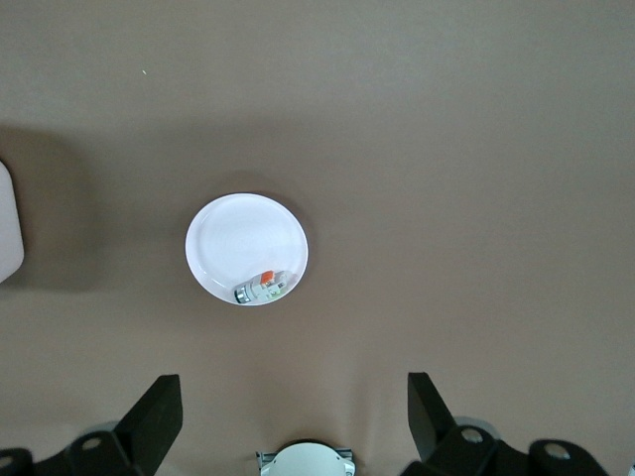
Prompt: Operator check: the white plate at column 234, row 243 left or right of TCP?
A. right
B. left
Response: B. left

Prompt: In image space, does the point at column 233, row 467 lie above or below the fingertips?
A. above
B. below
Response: B. below

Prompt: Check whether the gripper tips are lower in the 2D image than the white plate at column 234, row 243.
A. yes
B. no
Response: A. yes

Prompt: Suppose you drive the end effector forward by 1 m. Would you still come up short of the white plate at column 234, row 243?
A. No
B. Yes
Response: A. No

